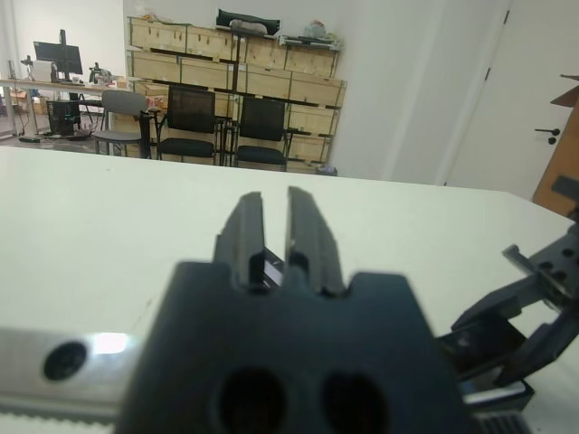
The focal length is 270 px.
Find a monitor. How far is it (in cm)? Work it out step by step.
Location: (49, 51)
Edge pixels: (37, 55), (80, 60)
Size in the image = sqrt((80 - 37)^2 + (60 - 55)^2) = 43 px
Actual size: about 45.8 cm
Depth = focal length * actual size / size in the image = 270 * 45.8 / 43 = 287.6 cm
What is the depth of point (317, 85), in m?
2.573
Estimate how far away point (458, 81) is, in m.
2.527
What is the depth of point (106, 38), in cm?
329.6
